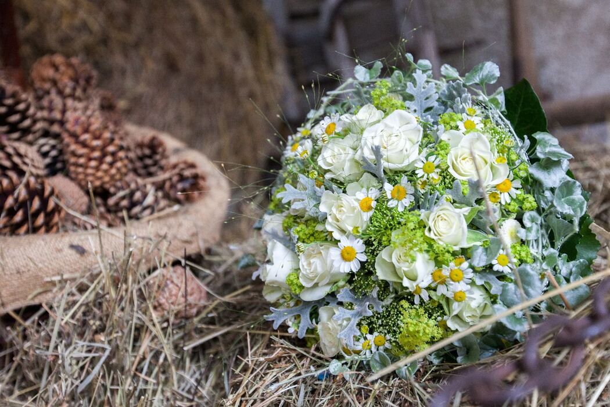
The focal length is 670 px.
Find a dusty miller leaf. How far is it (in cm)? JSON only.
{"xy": [294, 312], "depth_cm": 53.8}
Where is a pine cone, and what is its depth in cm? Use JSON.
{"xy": [95, 151], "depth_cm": 72.7}
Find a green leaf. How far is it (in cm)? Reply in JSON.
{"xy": [524, 110], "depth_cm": 56.6}
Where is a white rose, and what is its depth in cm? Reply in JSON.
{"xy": [394, 140], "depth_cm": 50.1}
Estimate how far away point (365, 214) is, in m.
0.501
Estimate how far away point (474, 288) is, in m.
0.497
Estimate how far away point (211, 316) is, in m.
0.645
